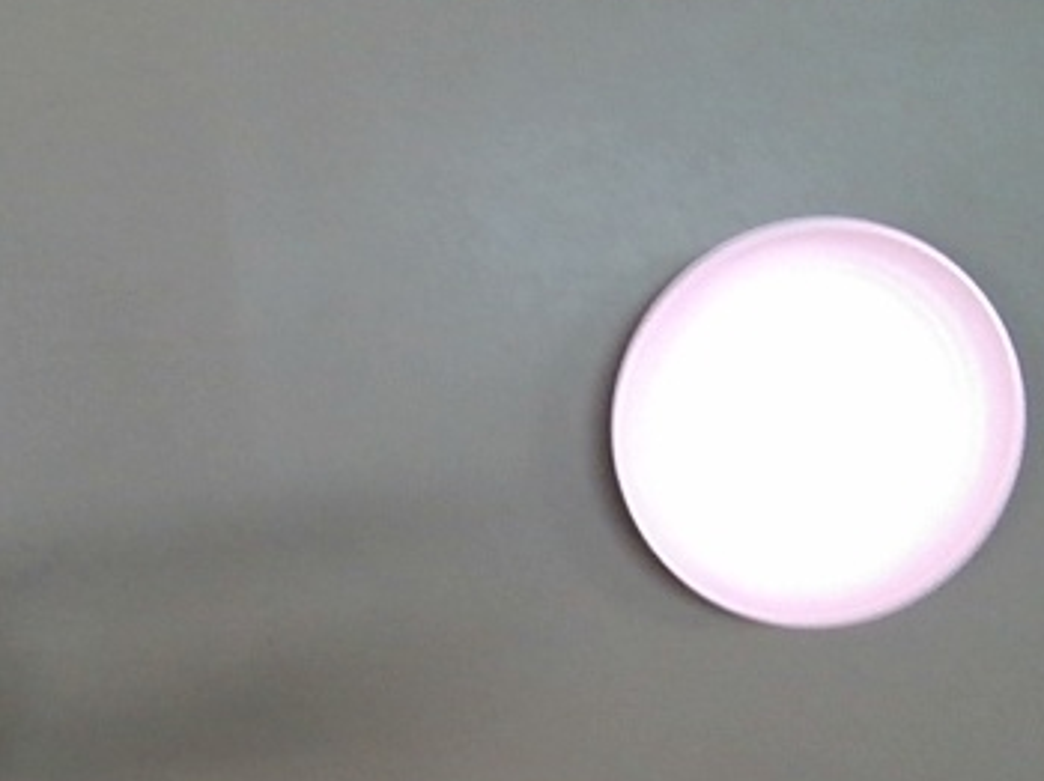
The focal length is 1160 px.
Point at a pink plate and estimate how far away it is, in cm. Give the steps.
Position in the image: (815, 391)
Endpoints: (612, 421), (1024, 421)
Apparent size = 1024 − 612 = 412 px
Real size ≈ 19.7 cm
Depth = focal length × real size ÷ apparent size = 1160 × 19.7 ÷ 412 = 55.5 cm
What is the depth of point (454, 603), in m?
0.606
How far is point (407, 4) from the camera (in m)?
0.563
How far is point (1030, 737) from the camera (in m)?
0.596
